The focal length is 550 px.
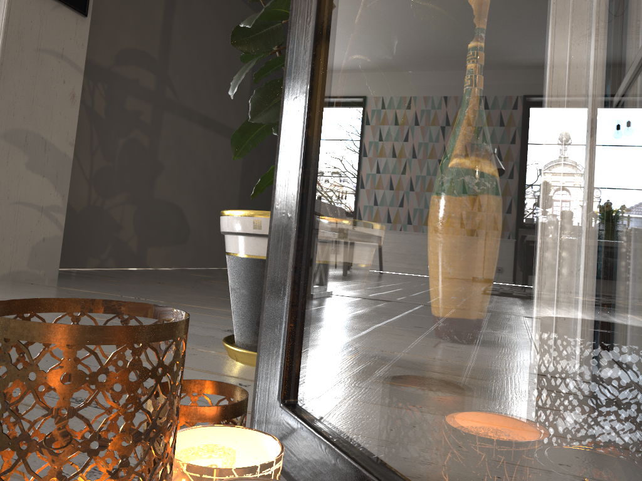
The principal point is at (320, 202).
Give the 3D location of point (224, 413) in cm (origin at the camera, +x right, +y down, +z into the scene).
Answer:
(-7, 16, 42)

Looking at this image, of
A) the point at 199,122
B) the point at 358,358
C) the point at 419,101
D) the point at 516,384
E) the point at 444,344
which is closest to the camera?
the point at 516,384

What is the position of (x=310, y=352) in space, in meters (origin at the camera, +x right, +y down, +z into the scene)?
(-0.01, 0.14, 0.53)

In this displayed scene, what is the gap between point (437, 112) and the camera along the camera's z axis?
0.39 meters

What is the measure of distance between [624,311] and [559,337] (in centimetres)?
4

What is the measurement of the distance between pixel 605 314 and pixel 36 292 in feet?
6.52

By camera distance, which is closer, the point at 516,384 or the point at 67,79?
the point at 516,384

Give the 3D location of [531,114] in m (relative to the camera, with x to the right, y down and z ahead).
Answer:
(0.12, -0.05, 0.31)

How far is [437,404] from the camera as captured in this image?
36 cm

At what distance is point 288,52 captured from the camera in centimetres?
65

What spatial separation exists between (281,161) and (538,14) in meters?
0.36

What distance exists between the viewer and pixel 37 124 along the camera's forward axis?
2292mm

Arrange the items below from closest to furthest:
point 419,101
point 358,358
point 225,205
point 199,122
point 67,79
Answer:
point 419,101
point 358,358
point 67,79
point 199,122
point 225,205

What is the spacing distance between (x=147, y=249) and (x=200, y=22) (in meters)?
1.73

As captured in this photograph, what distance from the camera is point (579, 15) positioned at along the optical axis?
11.4 inches

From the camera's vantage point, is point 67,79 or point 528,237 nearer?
point 528,237

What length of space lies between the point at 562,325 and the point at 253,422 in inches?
17.0

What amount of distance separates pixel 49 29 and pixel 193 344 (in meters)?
1.74

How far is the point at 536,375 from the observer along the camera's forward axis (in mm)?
288

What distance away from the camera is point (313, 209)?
1.85 feet

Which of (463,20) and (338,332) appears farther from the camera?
(338,332)

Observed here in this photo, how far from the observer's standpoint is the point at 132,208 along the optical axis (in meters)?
3.54

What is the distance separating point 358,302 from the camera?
0.46 m
